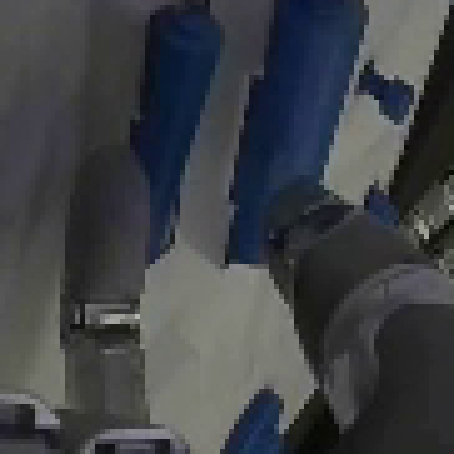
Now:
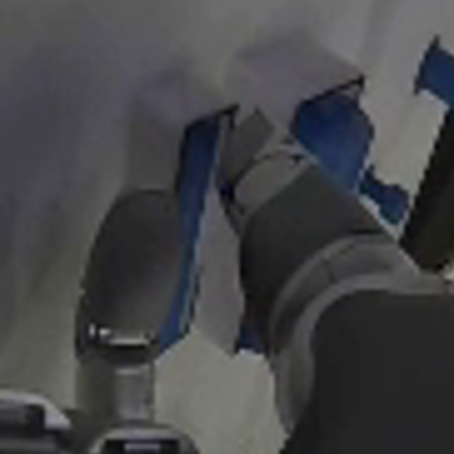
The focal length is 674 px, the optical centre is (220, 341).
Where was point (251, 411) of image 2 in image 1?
[253, 326]
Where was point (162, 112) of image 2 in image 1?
[126, 1]
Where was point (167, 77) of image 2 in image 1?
out of view
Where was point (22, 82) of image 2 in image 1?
out of view
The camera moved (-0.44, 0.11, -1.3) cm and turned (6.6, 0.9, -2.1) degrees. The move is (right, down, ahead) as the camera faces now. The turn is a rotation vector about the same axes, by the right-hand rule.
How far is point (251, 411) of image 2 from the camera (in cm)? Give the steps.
Match in image 1: (253, 326)
Lens distortion: too large to triangulate
Depth ~ 31.8 cm
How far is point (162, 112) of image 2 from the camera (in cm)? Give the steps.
Match in image 1: (126, 1)
Lens distortion: too large to triangulate
Depth ~ 14.2 cm
